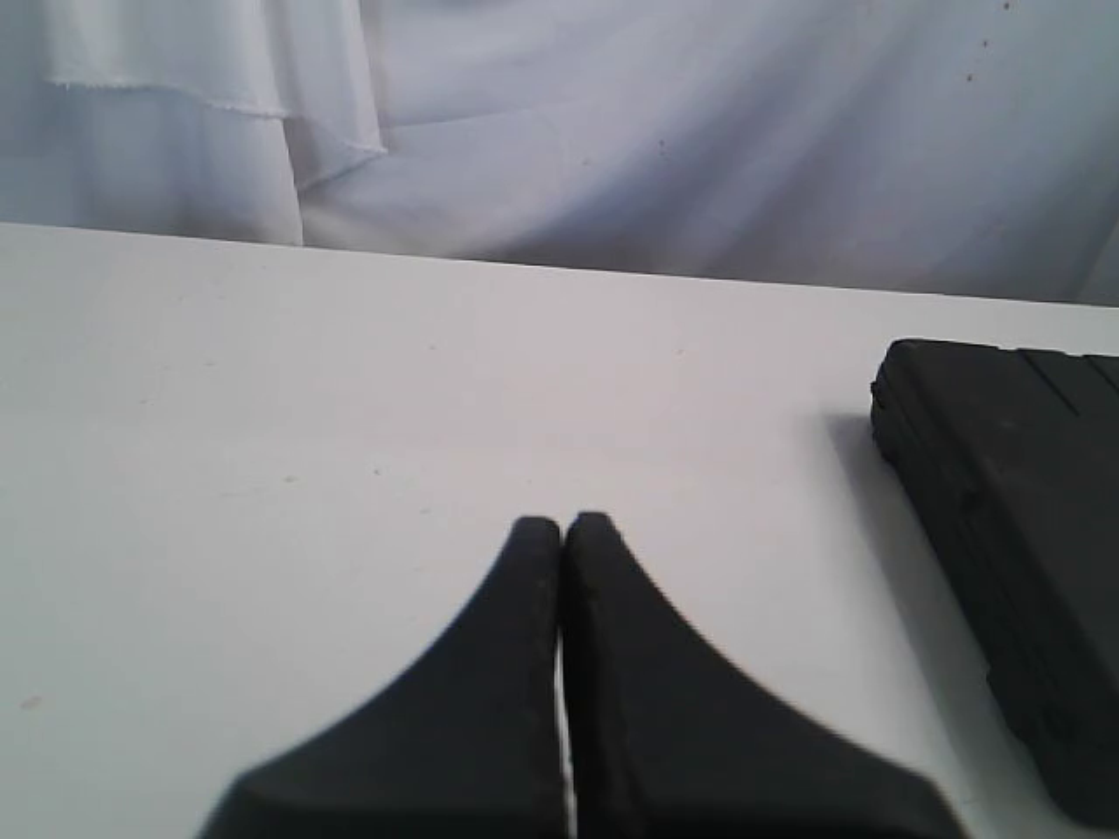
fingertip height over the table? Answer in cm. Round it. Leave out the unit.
19
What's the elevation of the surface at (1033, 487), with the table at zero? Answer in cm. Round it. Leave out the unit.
6
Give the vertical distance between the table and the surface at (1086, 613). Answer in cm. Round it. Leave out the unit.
6
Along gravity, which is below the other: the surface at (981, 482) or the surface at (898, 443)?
surface at (898, 443)
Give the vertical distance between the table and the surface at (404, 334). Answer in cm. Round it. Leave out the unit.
0
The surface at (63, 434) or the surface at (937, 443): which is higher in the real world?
surface at (937, 443)
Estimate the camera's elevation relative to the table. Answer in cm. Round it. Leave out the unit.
28
